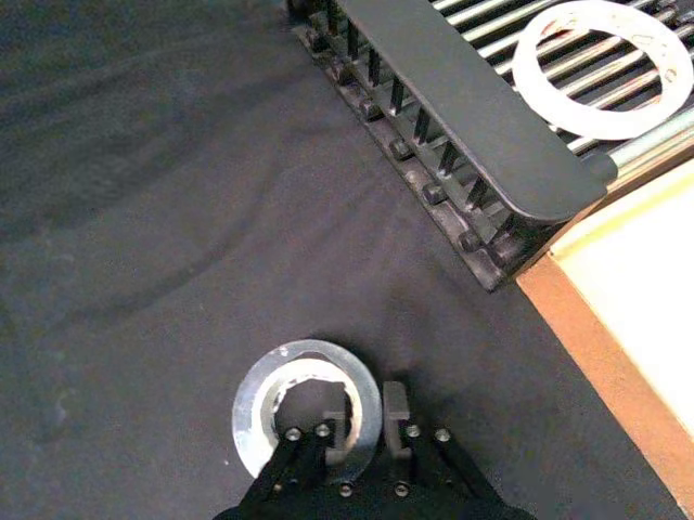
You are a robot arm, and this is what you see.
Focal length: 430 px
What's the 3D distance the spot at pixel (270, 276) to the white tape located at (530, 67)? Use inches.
7.1

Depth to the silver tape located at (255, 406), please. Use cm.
17.5

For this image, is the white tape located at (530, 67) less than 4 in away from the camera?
No.

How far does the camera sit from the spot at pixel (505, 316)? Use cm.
20.6

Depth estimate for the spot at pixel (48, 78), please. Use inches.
10.5

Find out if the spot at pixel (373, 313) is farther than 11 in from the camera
No.

